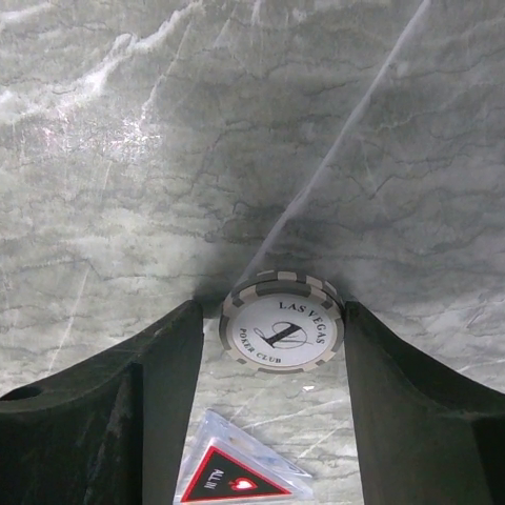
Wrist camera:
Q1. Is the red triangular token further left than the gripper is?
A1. yes

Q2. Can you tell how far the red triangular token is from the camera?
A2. 20.1 cm

